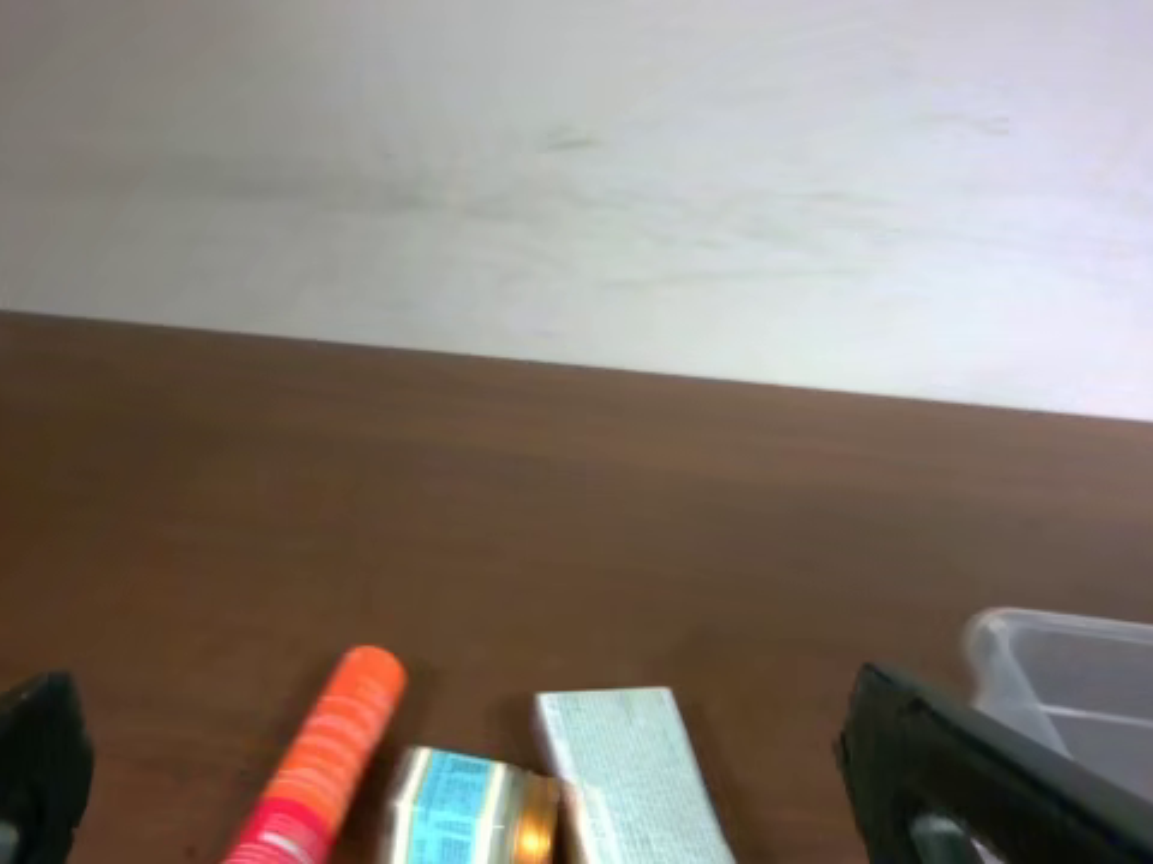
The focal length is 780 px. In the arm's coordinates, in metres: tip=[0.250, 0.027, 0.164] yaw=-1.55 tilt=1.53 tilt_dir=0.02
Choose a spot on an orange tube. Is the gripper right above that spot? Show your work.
Orange tube: at (308, 795)
Spot straight below the gripper: below the picture
Error right in the picture ≈ -0.047 m
Error up in the picture ≈ 0.096 m
Picture right, in the arm's axes = (cos(yaw), sin(yaw)) = (cos(-1.55), sin(-1.55)) = (0.021, -1.000)
Picture up, in the arm's axes = (-sin(yaw), cos(yaw)) = (1.000, 0.021)
Move = error right × picture right + error up × picture up = -0.047 × (0.021, -1.000) + 0.096 × (1.000, 0.021) = (0.095, 0.049) m
Target = tip + move = (0.250, 0.027) + (0.095, 0.049) = (0.345, 0.076) m
Distance to move = √(0.095² + 0.049²) = 0.107 m
Lined up (within 0.02 m)? 0.107 ≥ 0.02, so no
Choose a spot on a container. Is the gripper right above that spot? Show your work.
Container: at (1113, 687)
Spot straight below the gripper: below the picture
Error right in the picture ≈ 0.244 m
Error up in the picture ≈ 0.141 m
Picture right, in the arm's axes = (cos(yaw), sin(yaw)) = (cos(-1.55), sin(-1.55)) = (0.021, -1.000)
Picture up, in the arm's axes = (-sin(yaw), cos(yaw)) = (1.000, 0.021)
Move = error right × picture right + error up × picture up = 0.244 × (0.021, -1.000) + 0.141 × (1.000, 0.021) = (0.146, -0.241) m
Target = tip + move = (0.250, 0.027) + (0.146, -0.241) = (0.396, -0.214) m
Distance to move = √(0.146² + (-0.241)²) = 0.282 m
Lined up (within 0.02 m)? 0.282 ≥ 0.02, so no
